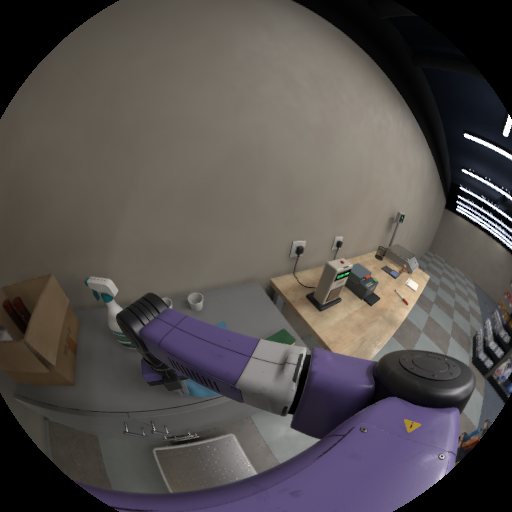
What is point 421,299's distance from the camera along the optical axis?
6.917ft

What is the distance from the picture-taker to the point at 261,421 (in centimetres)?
82.4

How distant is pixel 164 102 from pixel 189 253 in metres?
0.511

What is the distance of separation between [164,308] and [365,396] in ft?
0.844

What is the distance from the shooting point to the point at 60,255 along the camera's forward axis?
1.100ft

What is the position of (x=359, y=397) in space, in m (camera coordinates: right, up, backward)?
(0.074, -0.102, -0.080)

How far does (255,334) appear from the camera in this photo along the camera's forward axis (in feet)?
1.833

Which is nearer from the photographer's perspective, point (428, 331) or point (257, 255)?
point (257, 255)

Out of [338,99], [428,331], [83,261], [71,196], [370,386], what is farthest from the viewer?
[428,331]

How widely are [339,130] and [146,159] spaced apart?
0.781m

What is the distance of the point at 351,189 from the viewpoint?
2.648 feet

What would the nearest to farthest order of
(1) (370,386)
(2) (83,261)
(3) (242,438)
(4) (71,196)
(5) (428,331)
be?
(1) (370,386) < (4) (71,196) < (2) (83,261) < (3) (242,438) < (5) (428,331)

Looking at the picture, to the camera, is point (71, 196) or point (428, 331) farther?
point (428, 331)

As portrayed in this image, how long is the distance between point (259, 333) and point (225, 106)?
0.750m

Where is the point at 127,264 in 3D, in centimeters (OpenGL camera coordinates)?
(-44.9, -3.0, -49.7)

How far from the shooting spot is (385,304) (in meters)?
0.734

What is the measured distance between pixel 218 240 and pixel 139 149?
41.3 centimetres

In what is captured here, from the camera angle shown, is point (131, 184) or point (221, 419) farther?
point (221, 419)

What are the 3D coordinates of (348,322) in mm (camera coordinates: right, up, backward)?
(390, -280, -629)

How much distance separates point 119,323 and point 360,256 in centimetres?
144.3

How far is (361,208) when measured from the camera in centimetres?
93.2

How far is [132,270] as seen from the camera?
20.31 inches

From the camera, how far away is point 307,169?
0.632 metres
